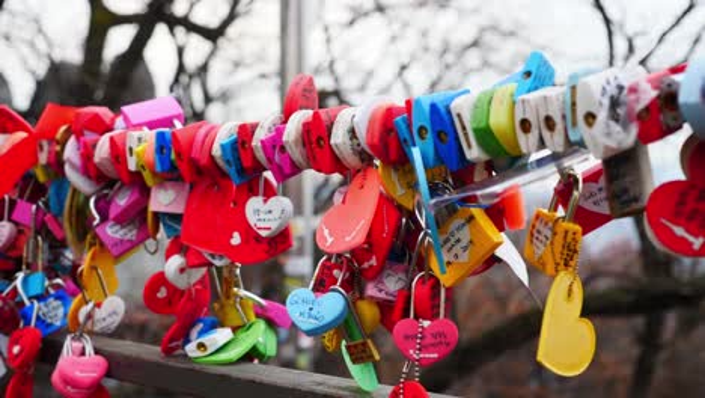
**Question:** Hey, how wide's the padlock @ [425, 332]?
**Answer:** 45 millimeters.

**Question:** Along its longest axis, how long is the padlock @ [425, 332]?
**Answer:** 64 millimeters.

**Question:** How much does the yellow heart tag @ [565, 329] measure along its longest side?
**Answer:** 66 millimeters.

